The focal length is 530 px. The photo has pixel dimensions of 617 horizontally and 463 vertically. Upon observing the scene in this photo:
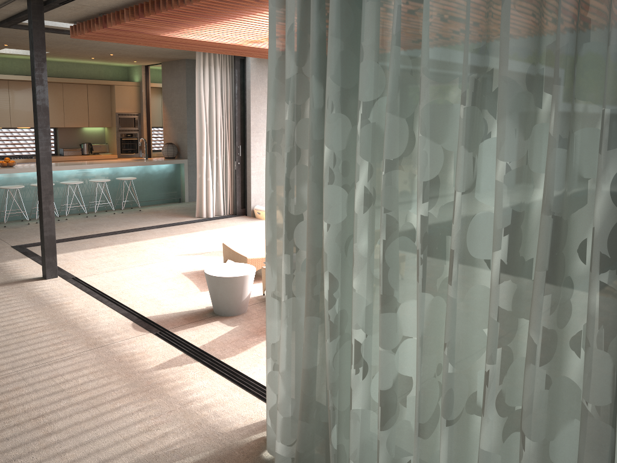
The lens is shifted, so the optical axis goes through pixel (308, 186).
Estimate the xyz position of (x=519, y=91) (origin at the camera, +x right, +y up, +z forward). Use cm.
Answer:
(67, 30, 168)

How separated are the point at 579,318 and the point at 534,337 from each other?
179mm

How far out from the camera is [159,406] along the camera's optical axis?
3272 mm

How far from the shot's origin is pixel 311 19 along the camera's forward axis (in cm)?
231

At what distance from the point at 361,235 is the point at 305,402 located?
0.91 meters

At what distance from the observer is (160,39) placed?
6.90 meters

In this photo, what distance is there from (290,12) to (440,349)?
1.60 meters

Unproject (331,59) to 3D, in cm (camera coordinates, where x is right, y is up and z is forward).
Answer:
(9, 53, 221)

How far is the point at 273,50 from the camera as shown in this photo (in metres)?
2.54

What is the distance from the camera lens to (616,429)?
5.16 ft

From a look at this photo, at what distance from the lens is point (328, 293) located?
2.32 m

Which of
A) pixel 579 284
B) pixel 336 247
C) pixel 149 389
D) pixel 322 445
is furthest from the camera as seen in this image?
pixel 149 389

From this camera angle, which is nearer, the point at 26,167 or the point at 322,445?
the point at 322,445

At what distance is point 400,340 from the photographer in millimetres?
2183

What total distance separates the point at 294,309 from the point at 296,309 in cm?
1

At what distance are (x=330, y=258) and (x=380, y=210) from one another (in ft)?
1.02

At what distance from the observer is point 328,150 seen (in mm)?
2263

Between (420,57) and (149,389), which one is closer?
(420,57)

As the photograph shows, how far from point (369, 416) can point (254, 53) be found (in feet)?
22.6

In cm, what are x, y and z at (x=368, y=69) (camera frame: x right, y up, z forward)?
(24, 47, 214)

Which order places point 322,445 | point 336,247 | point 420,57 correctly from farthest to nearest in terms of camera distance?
point 322,445
point 336,247
point 420,57

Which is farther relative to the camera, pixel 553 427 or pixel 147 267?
pixel 147 267

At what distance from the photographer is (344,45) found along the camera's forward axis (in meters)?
2.20
